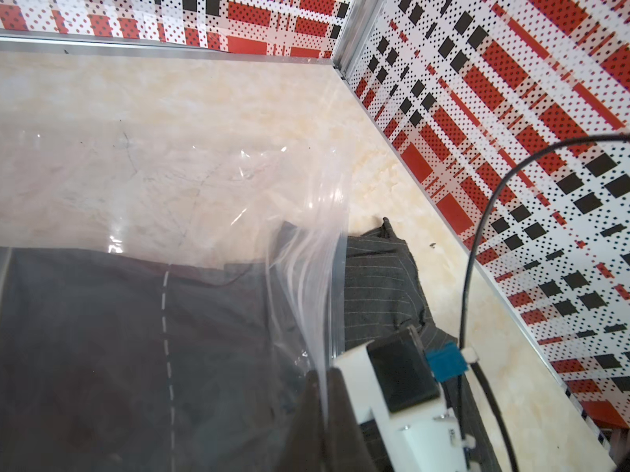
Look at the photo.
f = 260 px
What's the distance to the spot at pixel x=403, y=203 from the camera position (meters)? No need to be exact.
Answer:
Around 0.39 meters.
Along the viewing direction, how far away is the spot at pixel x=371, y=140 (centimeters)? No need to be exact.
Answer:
Looks like 44 centimeters.
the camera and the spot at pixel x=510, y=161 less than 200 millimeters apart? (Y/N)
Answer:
N
